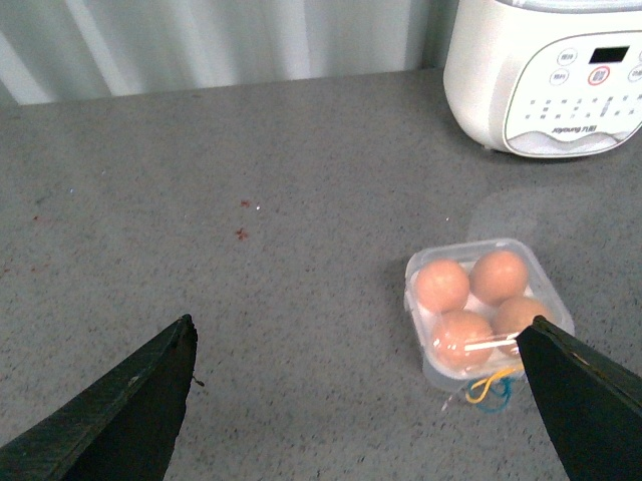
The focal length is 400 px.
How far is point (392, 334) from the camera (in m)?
0.336
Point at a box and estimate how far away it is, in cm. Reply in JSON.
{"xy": [451, 378], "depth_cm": 27.8}
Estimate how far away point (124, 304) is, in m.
0.372
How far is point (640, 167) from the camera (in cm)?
46.0
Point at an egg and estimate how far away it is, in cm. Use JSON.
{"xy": [500, 273], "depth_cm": 30.3}
